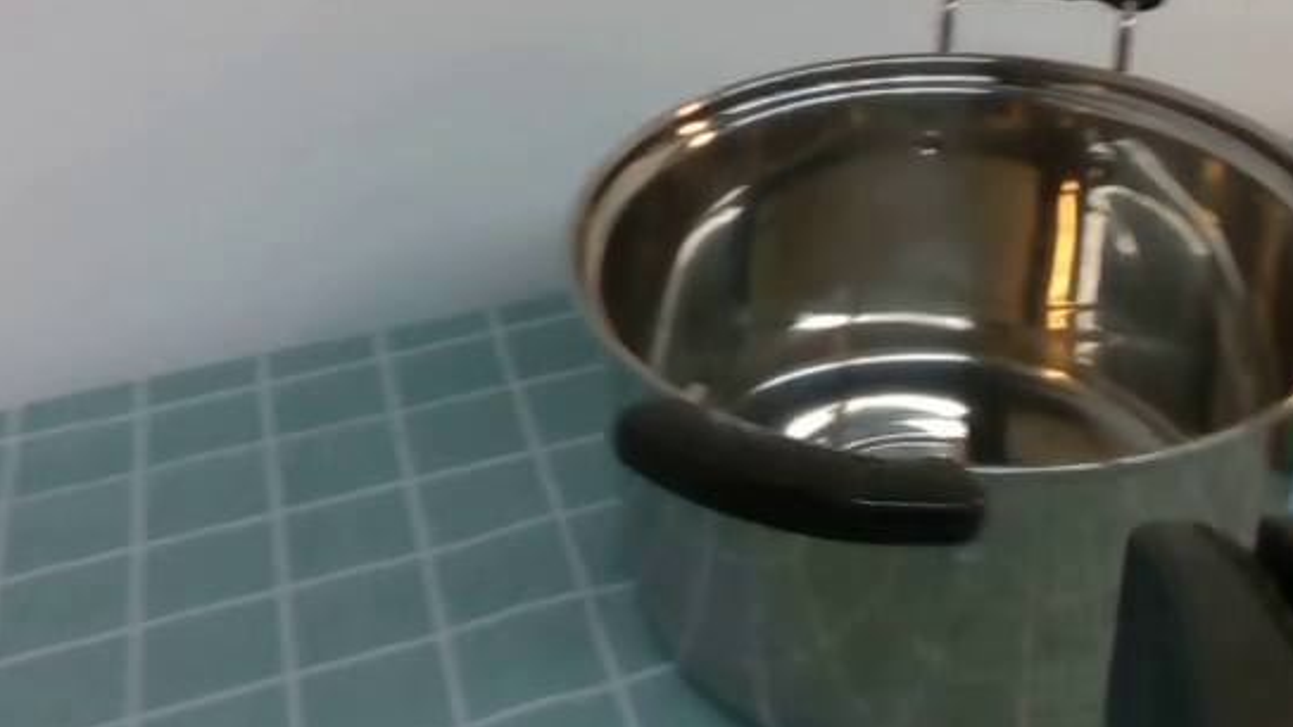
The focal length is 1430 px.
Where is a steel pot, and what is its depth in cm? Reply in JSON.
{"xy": [966, 264], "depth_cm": 56.6}
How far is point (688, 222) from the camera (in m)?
0.525
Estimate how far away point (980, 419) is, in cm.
56.2
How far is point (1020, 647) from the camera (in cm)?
38.7
